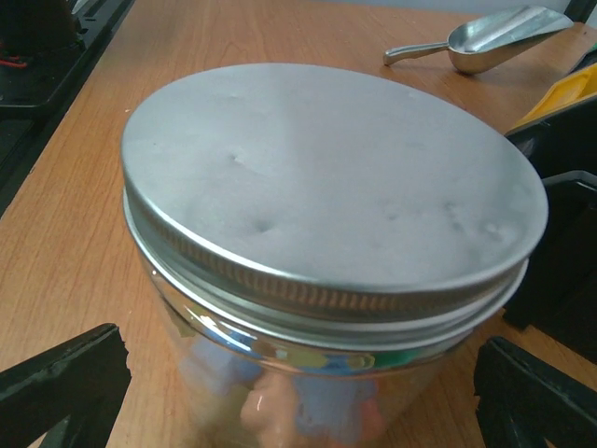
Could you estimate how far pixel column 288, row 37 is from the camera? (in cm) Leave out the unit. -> 41.3
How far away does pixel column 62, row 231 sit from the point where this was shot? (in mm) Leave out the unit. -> 183
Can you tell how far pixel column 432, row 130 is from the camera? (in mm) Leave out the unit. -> 83
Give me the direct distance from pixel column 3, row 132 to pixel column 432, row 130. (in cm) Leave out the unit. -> 27.8
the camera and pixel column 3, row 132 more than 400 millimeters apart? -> No.
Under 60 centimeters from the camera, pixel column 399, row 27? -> Yes.
